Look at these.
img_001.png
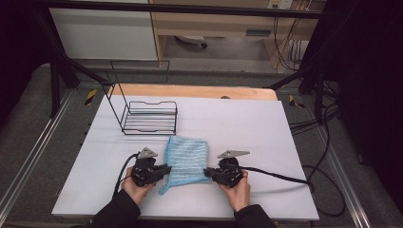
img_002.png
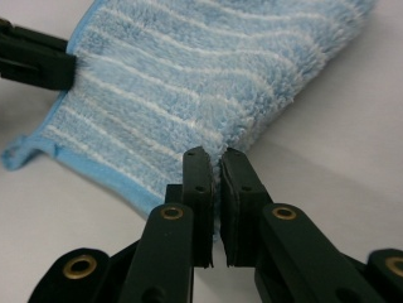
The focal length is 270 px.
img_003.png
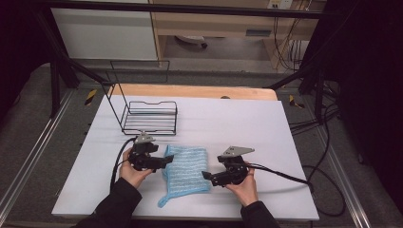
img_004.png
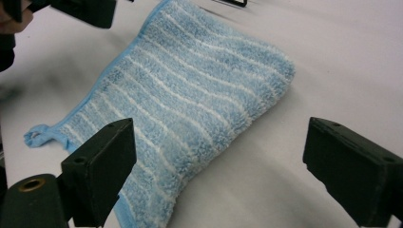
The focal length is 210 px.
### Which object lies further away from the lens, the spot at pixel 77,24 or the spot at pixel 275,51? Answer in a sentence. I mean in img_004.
Between the spot at pixel 275,51 and the spot at pixel 77,24, the one that lies farther from the camera is the spot at pixel 77,24.

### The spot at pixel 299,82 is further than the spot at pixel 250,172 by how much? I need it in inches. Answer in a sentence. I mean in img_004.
The distance from the camera to the spot at pixel 299,82 minus the distance to the spot at pixel 250,172 comes out to 1.2 inches.

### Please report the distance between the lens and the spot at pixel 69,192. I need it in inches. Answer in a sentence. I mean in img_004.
The spot at pixel 69,192 has a depth from the camera of 2.5 inches.

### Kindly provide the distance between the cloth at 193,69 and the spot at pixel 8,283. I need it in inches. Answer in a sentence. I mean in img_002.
The cloth at 193,69 and the spot at pixel 8,283 are 5.7 inches apart.

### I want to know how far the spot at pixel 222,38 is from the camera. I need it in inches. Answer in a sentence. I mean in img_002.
In camera coordinates, the spot at pixel 222,38 has a depth of 5.5 inches.

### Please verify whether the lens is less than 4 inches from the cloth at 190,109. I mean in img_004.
No

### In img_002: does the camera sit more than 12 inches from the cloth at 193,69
No

